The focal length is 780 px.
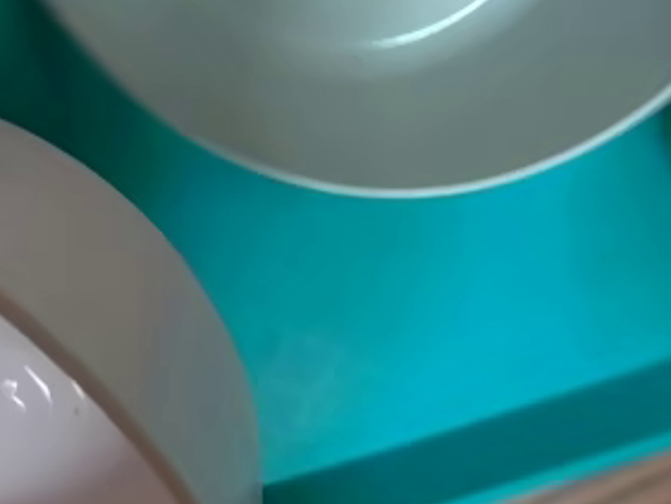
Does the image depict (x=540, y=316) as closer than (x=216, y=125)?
No

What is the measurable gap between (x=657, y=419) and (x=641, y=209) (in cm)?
5.3

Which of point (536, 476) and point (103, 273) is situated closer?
point (103, 273)

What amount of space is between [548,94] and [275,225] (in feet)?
0.20

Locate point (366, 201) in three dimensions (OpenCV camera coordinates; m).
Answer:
(0.006, -0.011, 0.173)

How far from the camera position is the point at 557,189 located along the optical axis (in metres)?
0.18

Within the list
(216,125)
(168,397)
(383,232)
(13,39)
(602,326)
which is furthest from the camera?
(602,326)

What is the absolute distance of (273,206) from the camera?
6.68 inches

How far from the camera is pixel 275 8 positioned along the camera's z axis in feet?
0.49

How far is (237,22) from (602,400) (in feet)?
0.42

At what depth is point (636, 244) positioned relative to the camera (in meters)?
0.19

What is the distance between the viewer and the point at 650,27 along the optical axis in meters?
0.13

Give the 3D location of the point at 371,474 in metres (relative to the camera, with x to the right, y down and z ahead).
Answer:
(0.009, 0.057, 0.198)

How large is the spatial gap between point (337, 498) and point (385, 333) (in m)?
0.05

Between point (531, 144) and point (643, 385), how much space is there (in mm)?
97

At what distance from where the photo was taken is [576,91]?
0.14 m

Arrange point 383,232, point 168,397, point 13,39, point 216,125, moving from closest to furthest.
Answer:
1. point 168,397
2. point 216,125
3. point 13,39
4. point 383,232

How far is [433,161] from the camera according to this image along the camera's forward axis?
134 mm

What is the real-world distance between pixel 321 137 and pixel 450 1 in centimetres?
4.4

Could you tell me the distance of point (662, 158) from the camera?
7.16 inches

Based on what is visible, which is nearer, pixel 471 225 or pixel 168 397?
pixel 168 397

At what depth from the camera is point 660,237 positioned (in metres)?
0.19

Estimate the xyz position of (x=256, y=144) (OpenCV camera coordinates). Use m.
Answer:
(-0.012, -0.016, 0.118)
